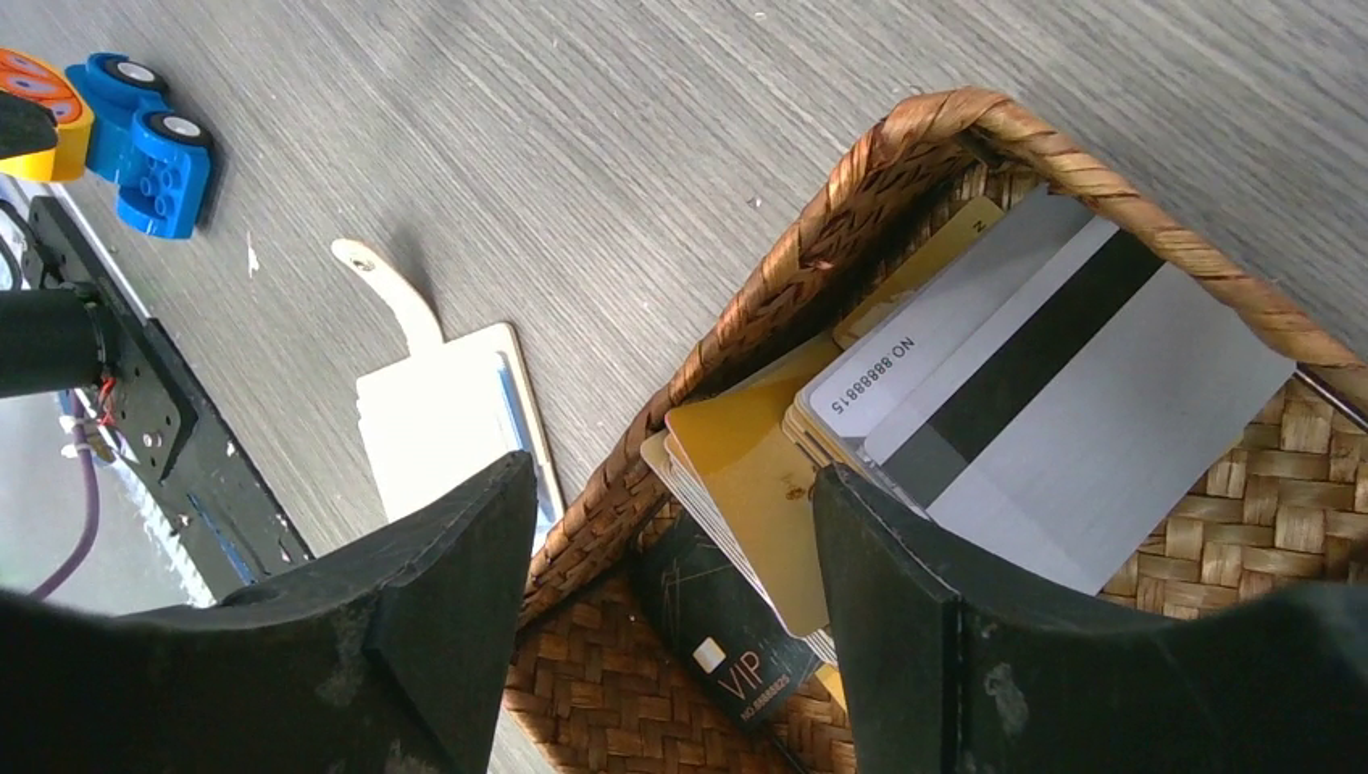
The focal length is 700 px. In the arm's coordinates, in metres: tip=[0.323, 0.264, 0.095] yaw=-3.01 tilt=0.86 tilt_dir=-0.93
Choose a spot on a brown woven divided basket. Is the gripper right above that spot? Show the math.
Brown woven divided basket: pixel (1265, 528)
Going straight down, the gripper lands at: (679, 465)
Offset right in the image ≈ 0.118 m
Offset up in the image ≈ -0.019 m
Image right, in the arm's axes = (cos(yaw), sin(yaw)) = (cos(-3.01), sin(-3.01)) = (-0.991, -0.131)
Image up, in the arm's axes = (-sin(yaw), cos(yaw)) = (0.131, -0.991)
Move = offset right · image right + offset up · image up = 0.118 · (-0.991, -0.131) + (-0.019) · (0.131, -0.991) = (-0.119, 0.003) m
Goal = tip + move = (0.323, 0.264) + (-0.119, 0.003) = (0.204, 0.267) m
Distance to move = √((-0.119)² + 0.003²) = 0.119 m
Lined up (within 0.02 m)? 0.119 ≥ 0.02, so no
